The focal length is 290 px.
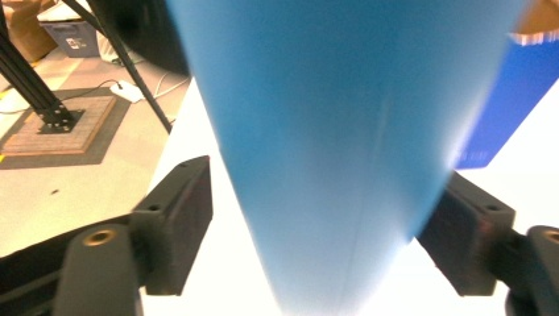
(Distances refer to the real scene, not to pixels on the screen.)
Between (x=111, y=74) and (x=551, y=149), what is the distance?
89.76 inches

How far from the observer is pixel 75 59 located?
217.1 centimetres

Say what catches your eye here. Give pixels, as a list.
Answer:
- bottle [342, 132]

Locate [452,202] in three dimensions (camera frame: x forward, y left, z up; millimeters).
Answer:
(73, -45, -11)

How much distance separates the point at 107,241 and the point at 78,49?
9.198ft

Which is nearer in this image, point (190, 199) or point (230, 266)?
point (190, 199)

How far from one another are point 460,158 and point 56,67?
2660 mm

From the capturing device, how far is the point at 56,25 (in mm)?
2118

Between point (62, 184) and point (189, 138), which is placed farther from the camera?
point (62, 184)

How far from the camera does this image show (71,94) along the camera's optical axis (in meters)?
1.825

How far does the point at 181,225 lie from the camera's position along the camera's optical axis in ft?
0.253

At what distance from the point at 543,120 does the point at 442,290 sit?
0.952 ft

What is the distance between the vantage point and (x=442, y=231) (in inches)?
3.11

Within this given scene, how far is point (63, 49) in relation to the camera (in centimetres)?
224.4

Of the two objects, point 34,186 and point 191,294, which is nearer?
point 191,294

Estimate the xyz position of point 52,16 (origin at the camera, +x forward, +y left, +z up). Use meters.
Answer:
(2.130, 1.698, 1.058)

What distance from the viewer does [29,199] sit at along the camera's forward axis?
4.140 feet

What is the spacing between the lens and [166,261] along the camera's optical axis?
0.073m
